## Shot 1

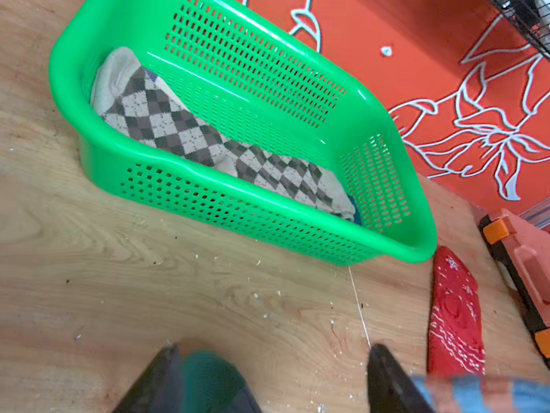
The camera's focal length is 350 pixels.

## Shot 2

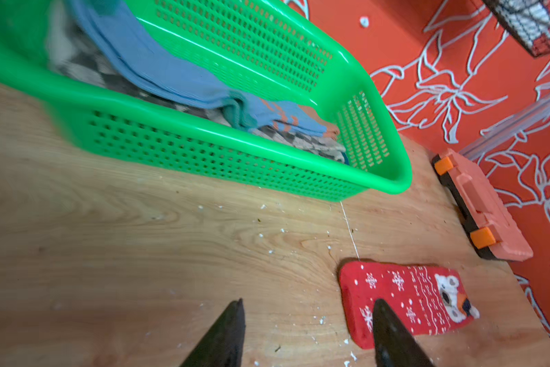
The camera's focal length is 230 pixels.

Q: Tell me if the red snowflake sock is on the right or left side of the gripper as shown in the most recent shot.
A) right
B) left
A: A
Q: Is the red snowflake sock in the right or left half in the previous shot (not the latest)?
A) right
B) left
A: A
